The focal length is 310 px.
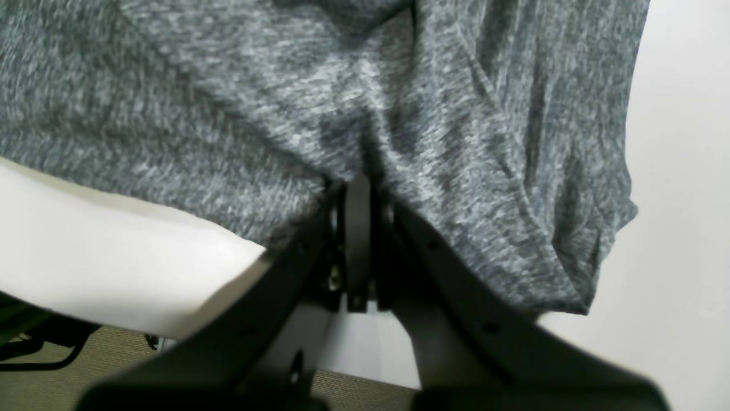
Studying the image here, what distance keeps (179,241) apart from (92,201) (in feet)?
0.093

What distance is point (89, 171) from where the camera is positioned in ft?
0.290

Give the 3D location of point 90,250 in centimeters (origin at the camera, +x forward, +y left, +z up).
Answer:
(10.1, 9.0, -1.4)

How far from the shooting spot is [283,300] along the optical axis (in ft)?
0.208

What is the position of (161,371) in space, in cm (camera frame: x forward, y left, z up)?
(4.7, 3.1, -2.5)

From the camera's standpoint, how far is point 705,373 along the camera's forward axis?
0.187 m

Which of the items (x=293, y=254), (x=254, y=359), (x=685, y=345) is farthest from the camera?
(x=685, y=345)

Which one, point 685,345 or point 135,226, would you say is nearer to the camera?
point 135,226

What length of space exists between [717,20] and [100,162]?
0.838 ft

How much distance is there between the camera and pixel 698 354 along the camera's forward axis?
0.597 feet

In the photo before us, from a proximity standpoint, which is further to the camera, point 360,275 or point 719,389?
point 719,389

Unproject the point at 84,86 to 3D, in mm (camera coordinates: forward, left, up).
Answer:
(88, 80, 34)

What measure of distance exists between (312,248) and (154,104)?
0.194 feet

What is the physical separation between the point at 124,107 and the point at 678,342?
0.923 feet

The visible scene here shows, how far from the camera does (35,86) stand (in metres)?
0.088

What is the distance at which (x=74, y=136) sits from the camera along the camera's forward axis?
0.091 m

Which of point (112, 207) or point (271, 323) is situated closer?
point (271, 323)

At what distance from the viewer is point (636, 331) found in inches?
6.42

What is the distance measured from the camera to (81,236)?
3.93 inches

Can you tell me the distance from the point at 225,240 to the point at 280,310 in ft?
0.193

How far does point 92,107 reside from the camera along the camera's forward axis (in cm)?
8.9

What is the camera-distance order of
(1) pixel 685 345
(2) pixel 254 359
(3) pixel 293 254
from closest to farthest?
(2) pixel 254 359
(3) pixel 293 254
(1) pixel 685 345
